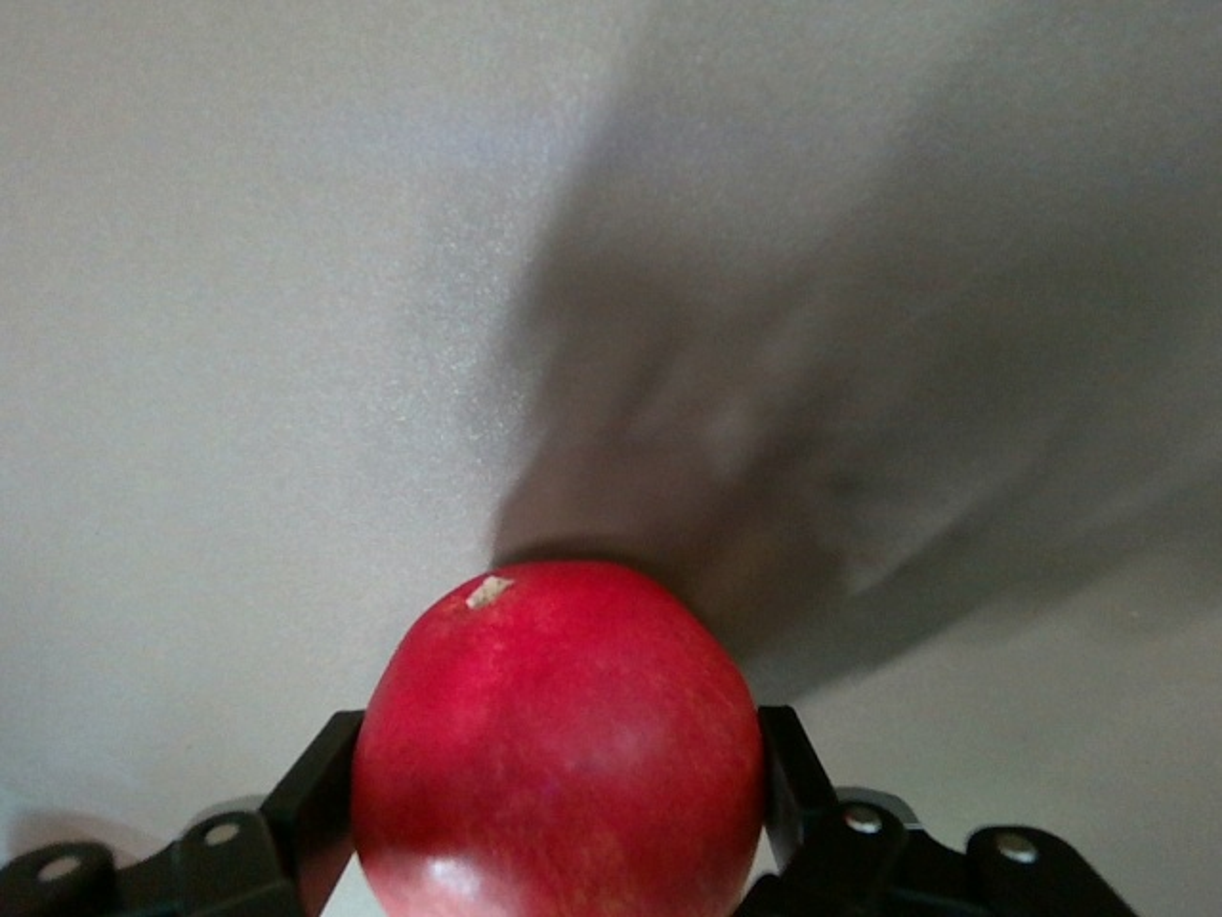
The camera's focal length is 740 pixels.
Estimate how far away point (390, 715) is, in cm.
11.8
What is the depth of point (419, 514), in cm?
16.2
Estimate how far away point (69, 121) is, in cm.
13.0
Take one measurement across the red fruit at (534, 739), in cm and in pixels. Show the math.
Real size ≈ 6.6 cm
Edge pixels: (359, 739), (760, 739)
Size in the image = 760 − 359 = 401 px
